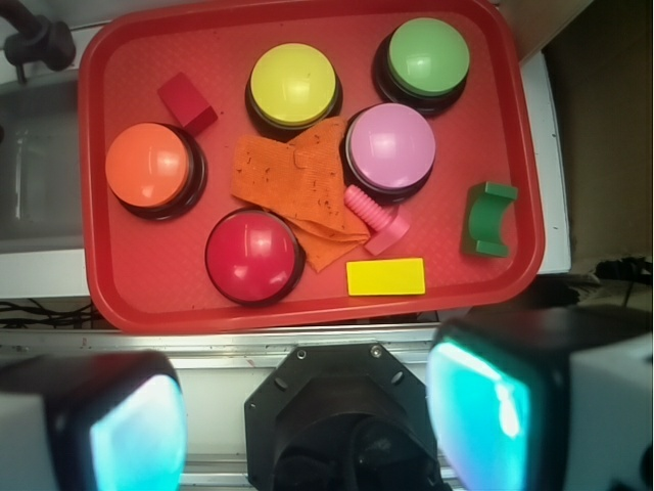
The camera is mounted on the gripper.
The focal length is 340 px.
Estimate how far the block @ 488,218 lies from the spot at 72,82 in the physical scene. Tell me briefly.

I'd say 42.6 centimeters.

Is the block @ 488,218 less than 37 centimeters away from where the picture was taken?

Yep.

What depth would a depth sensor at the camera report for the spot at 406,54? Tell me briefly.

About 27.4 centimeters from the camera.

